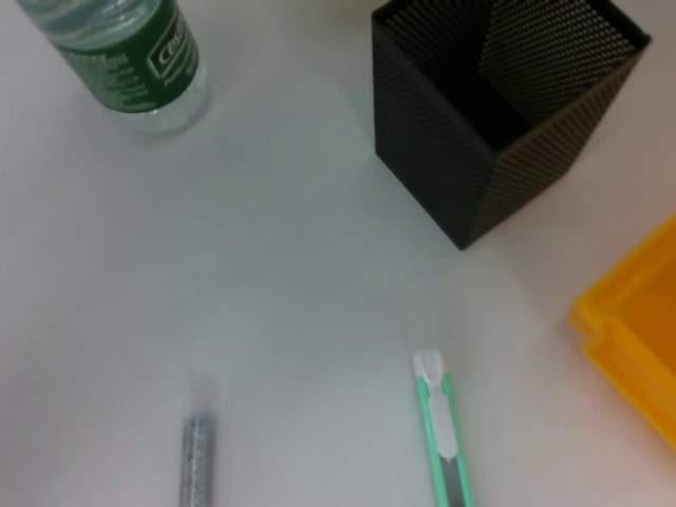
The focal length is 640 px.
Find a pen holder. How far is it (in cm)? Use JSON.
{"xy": [501, 116], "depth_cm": 32.8}
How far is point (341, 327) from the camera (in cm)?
30.8
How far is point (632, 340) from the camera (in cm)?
24.1
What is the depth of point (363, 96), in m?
0.35
